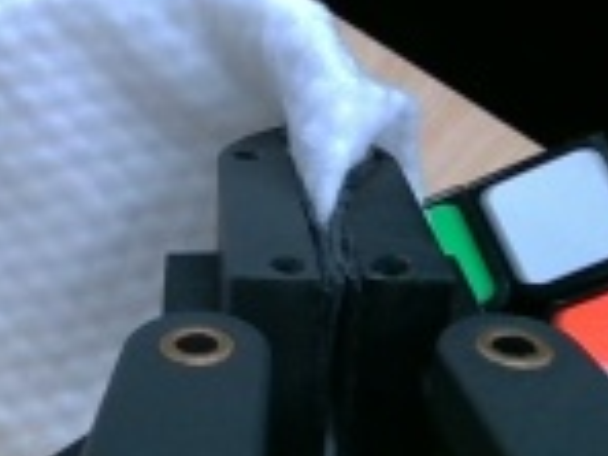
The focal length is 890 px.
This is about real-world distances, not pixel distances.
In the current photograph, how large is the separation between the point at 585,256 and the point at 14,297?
8.8cm

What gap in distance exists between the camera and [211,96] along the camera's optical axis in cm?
12.1

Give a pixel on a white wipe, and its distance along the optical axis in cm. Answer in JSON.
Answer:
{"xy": [100, 195], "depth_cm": 12.9}

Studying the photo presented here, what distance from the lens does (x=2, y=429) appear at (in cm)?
14.6

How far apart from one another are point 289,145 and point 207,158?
0.016 m

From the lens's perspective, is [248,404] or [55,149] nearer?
[248,404]

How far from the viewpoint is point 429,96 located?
469mm

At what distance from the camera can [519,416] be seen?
0.068 metres

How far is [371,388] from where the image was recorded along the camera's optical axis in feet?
0.274

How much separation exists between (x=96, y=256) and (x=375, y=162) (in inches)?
1.95

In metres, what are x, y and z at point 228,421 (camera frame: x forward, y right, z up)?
(0.067, -0.006, -0.014)

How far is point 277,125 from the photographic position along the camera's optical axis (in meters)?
0.120

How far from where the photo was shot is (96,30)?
0.399ft

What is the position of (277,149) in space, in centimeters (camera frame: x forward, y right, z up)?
(11.1, -0.4, 1.0)

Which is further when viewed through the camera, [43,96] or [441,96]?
[441,96]

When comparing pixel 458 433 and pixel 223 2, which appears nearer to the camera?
pixel 458 433

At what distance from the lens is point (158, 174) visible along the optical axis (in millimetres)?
127

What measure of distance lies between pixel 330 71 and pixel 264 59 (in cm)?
1.1
